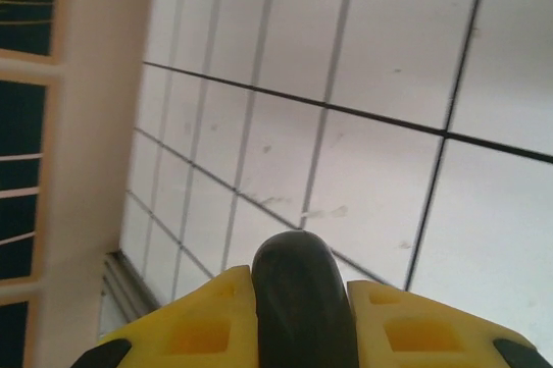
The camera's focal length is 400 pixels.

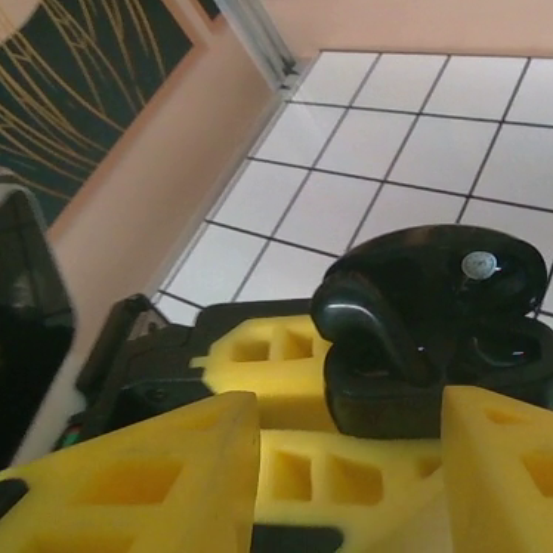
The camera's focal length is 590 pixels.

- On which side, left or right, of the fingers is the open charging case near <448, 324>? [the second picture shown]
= right
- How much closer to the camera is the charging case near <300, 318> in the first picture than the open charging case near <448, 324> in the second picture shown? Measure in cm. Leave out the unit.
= 5.2
